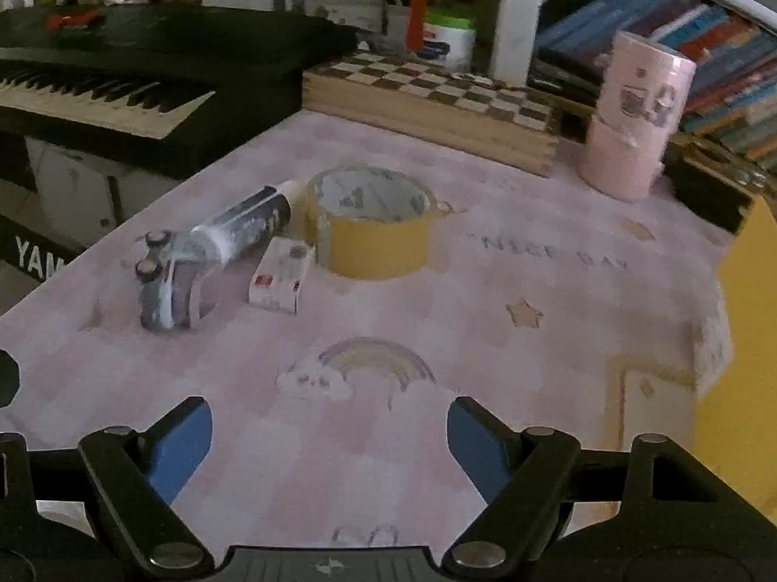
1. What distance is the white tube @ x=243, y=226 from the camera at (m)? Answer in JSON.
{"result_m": 0.336}
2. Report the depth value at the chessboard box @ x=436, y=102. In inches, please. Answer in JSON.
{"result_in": 19.6}
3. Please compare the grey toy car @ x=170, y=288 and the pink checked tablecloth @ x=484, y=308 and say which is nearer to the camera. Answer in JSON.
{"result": "grey toy car"}
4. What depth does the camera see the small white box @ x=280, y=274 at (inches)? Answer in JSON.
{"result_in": 12.6}
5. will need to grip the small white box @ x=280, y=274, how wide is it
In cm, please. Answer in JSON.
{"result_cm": 3.1}
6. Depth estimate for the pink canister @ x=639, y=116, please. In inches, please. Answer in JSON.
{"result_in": 16.2}
